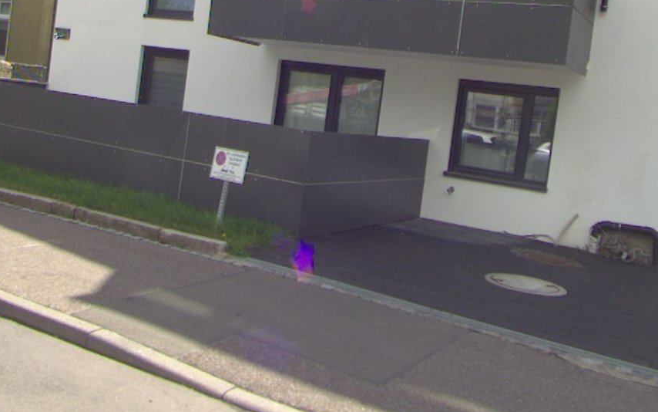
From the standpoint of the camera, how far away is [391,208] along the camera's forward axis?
33.8 feet

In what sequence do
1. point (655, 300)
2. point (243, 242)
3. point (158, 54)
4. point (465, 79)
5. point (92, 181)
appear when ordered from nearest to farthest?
point (243, 242) → point (655, 300) → point (92, 181) → point (465, 79) → point (158, 54)

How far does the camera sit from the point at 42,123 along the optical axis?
9.95 meters

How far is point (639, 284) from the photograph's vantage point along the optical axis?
844 cm

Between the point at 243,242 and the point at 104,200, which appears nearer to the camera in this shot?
the point at 243,242

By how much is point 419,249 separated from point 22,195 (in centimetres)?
443

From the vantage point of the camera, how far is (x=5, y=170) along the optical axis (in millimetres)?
9562

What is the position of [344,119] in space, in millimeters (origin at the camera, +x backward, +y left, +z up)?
(-12225, -247, 1337)

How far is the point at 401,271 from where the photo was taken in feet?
24.4

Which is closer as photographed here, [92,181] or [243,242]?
[243,242]

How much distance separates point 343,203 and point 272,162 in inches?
45.0

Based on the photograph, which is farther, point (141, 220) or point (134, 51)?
point (134, 51)

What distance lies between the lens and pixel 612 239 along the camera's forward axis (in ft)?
33.6

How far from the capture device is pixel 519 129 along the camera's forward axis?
11.0 meters

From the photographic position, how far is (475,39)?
932 cm

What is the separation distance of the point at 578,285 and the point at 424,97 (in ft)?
13.7

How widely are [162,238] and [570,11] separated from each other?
5.24 m

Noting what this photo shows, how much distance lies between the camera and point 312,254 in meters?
7.52

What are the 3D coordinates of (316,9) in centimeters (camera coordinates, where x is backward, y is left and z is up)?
(-1028, 18, 260)

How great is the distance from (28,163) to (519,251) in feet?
21.5

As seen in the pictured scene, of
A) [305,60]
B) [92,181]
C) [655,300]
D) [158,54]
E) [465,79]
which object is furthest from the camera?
[158,54]

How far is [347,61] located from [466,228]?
124 inches

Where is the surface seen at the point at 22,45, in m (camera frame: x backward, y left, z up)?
(-21.77, 9.07, 4.57)
